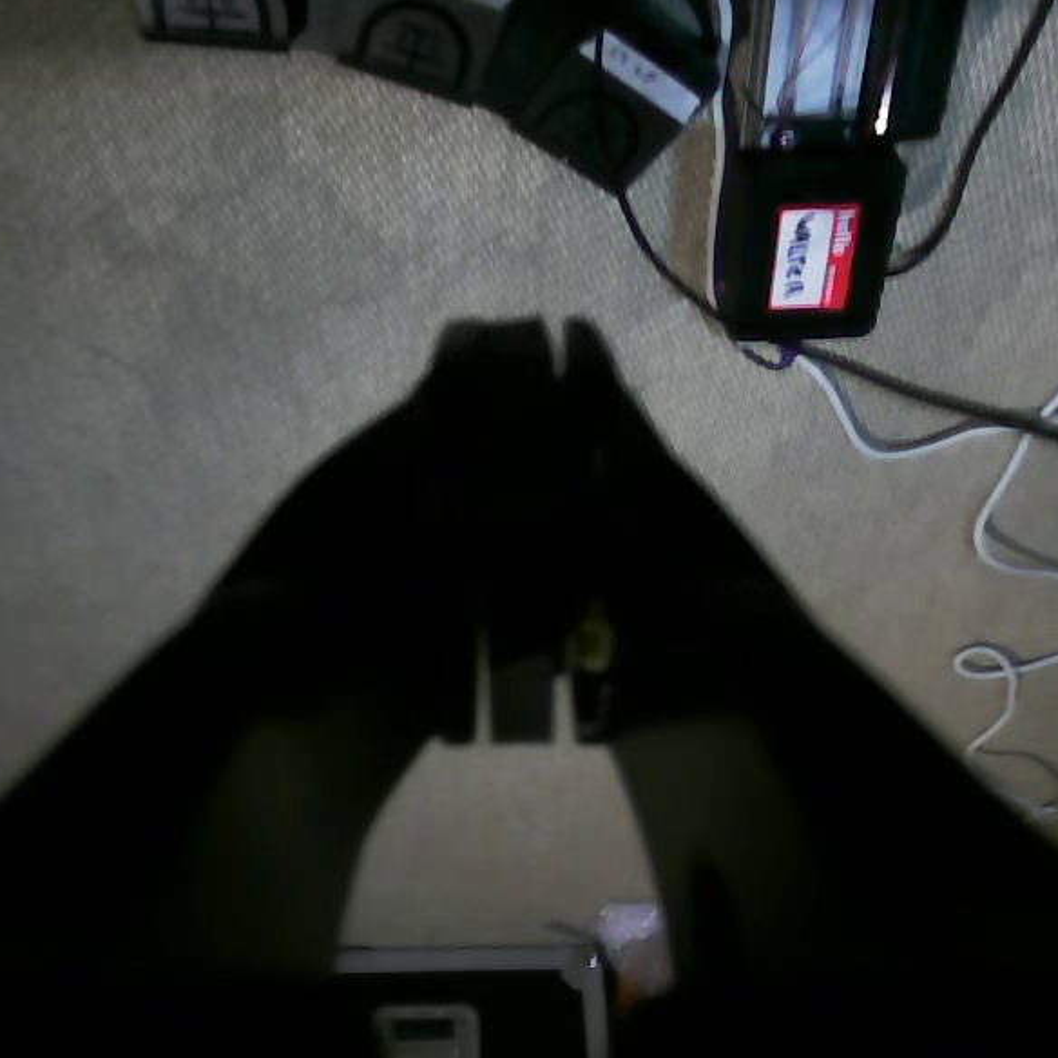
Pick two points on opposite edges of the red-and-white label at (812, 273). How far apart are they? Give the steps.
Actual size ≈ 6.8 cm
Opposite edges: (808, 310), (821, 206)
Apparent size = sqrt((821 - 808)^2 + (310 - 206)^2) = 105 px
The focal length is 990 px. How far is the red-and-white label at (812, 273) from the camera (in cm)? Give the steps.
Depth = focal length * actual size / apparent size = 990 * 6.8 / 105 = 64.1 cm
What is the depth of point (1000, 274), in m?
0.713
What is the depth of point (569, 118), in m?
0.607
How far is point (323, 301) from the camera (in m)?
0.693
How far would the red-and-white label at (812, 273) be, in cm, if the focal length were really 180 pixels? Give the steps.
Depth = focal length * actual size / apparent size = 180 * 6.8 / 105 = 11.7 cm
